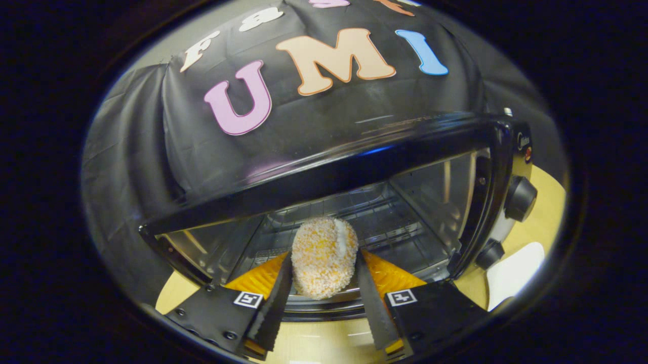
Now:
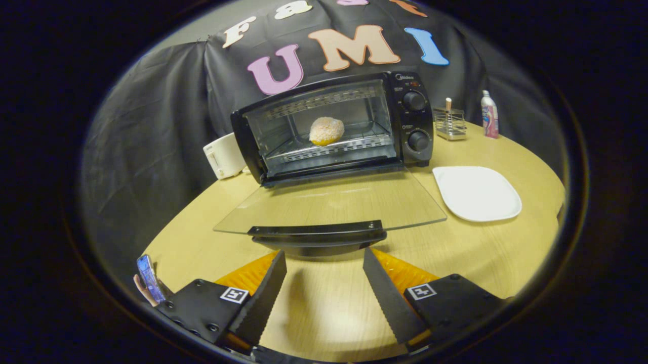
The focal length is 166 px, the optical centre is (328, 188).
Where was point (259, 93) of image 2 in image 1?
[221, 133]
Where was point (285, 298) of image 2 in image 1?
out of view
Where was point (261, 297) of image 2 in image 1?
on the gripper
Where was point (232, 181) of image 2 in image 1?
hidden
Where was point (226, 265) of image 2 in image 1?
out of view
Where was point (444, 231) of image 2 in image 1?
out of view
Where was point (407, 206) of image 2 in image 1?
out of view
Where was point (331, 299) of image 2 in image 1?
out of view
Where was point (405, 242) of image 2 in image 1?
out of view
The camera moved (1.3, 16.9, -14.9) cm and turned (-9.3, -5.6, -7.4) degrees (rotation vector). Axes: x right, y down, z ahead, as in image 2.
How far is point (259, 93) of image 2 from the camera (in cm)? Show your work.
Same point in image 1: (221, 133)
Lens distortion: too large to triangulate
Depth by eye: about 63.7 cm
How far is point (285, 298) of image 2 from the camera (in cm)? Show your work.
Same point in image 1: out of view, so can't triangulate
Depth by eye: about 12.8 cm
